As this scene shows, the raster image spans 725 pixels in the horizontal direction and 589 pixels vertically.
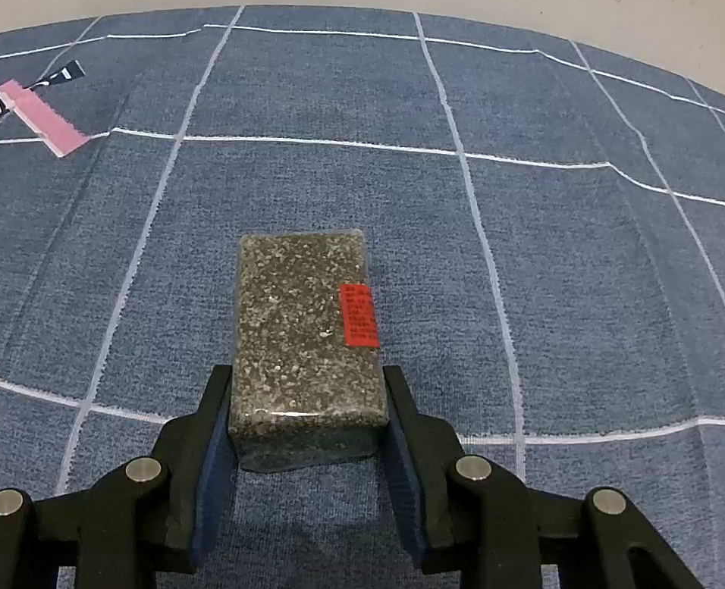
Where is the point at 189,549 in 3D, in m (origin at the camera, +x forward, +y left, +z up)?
(0.064, 0.026, -0.042)

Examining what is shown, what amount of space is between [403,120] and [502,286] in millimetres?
99

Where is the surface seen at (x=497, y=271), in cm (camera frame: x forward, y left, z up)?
(16.2, -4.8, 0.8)

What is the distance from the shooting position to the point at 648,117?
0.250m

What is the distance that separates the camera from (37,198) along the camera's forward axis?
0.529ft

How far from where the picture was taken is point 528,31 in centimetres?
30.1

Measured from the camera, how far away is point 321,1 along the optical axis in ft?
0.953

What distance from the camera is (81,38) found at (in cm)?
25.4

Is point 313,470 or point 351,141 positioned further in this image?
point 351,141

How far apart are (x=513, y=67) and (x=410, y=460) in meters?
0.258

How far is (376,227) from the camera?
168 millimetres

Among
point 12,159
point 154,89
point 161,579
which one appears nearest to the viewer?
point 161,579

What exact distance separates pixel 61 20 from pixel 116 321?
0.320 meters

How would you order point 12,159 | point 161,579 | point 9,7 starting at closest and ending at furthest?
point 161,579 < point 12,159 < point 9,7

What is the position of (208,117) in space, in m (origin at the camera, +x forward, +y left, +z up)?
(0.199, 0.071, 0.083)

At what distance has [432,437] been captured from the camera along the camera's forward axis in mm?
94

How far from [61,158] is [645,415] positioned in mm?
259

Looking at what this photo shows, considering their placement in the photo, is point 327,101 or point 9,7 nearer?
point 327,101

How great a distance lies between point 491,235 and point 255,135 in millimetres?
109

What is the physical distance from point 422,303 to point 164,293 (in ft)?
0.277

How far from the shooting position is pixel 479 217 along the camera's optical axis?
0.177 meters

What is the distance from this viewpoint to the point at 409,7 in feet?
0.964

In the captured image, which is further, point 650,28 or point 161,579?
point 650,28
